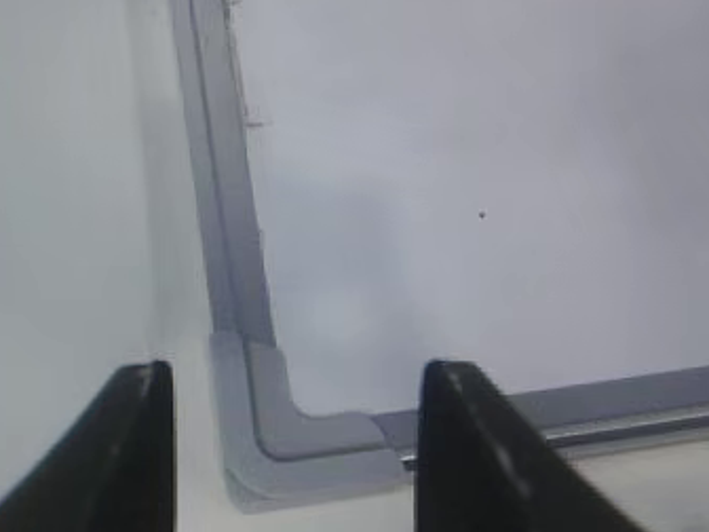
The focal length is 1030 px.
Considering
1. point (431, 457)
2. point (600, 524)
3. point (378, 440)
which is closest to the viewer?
point (600, 524)

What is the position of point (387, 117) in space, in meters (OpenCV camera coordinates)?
(0.011, -0.048, 0.333)

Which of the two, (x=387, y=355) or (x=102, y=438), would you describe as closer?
(x=102, y=438)

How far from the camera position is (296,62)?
1.113 feet

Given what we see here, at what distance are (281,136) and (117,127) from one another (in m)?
0.06

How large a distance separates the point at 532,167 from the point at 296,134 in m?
0.07

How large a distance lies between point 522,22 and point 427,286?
100mm

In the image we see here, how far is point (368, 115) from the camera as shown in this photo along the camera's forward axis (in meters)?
0.33

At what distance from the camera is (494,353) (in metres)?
0.31

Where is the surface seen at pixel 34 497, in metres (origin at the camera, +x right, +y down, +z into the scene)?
(-0.027, 0.019, 0.088)

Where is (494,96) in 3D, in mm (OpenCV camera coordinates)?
(45, -55, 337)

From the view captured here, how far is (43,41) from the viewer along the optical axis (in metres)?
0.35

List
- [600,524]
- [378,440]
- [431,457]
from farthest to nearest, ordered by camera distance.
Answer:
[378,440] > [431,457] > [600,524]

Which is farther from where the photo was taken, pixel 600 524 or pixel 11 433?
pixel 11 433

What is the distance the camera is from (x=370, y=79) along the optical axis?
33.8 cm

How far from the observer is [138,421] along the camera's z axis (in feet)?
0.33

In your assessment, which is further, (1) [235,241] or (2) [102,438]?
(1) [235,241]

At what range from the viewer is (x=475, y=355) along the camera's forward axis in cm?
30.7

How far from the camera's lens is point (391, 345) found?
307 millimetres

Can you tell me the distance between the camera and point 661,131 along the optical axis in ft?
1.10

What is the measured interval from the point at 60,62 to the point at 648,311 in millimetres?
205

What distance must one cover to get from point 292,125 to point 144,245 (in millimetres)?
61

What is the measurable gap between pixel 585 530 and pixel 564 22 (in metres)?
0.29
